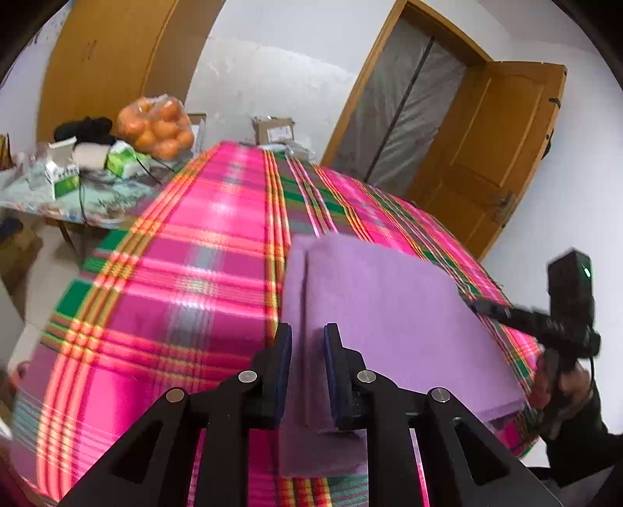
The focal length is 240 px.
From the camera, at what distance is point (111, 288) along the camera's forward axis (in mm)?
134

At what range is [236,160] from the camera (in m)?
0.45

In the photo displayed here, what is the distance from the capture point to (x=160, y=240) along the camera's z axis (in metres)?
0.19

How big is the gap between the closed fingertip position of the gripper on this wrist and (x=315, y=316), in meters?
0.03

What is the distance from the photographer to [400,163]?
5.670ft

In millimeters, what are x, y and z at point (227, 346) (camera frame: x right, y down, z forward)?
(-54, 52, 146)

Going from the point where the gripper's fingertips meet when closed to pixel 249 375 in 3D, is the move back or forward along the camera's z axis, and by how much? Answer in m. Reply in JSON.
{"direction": "back", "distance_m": 0.053}

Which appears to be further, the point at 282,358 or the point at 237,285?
the point at 237,285

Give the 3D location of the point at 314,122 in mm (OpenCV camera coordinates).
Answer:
(25, -881, 1261)

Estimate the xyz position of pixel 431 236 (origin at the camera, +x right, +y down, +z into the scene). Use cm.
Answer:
(30.8, -8.1, 55.0)

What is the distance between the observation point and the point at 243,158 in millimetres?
478

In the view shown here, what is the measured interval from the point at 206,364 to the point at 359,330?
0.10 metres

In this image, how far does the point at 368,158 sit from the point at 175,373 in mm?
1897

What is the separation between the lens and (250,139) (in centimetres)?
128.3

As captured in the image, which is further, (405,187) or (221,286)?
(405,187)

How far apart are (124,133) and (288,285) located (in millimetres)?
763

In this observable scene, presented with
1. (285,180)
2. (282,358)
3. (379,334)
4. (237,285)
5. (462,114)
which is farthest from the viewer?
(462,114)

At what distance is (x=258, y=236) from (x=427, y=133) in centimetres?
196.6

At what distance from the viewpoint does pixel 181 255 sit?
0.630 ft

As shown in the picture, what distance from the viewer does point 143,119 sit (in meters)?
0.50

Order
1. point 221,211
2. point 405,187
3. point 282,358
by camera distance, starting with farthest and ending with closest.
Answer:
point 405,187, point 221,211, point 282,358

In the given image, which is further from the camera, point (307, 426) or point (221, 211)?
point (221, 211)

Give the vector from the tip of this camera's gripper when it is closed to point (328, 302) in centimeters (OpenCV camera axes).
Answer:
(1.3, -1.1, 3.8)

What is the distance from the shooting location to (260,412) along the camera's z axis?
0.07 m

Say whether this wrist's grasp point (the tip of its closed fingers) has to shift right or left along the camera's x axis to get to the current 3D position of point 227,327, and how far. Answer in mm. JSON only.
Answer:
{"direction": "left", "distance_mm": 58}

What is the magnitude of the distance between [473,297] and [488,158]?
119.7 cm

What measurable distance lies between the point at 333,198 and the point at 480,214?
1068 millimetres
